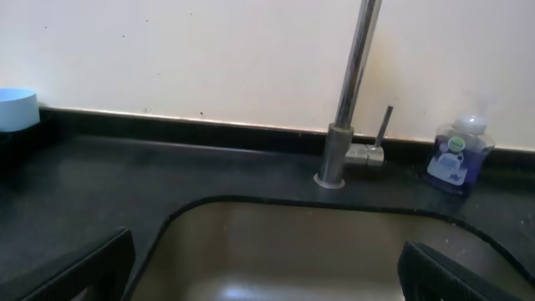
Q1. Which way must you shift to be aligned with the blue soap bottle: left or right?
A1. Right

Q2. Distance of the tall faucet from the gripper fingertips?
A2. 321 millimetres

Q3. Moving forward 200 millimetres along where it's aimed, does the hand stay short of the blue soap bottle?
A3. Yep

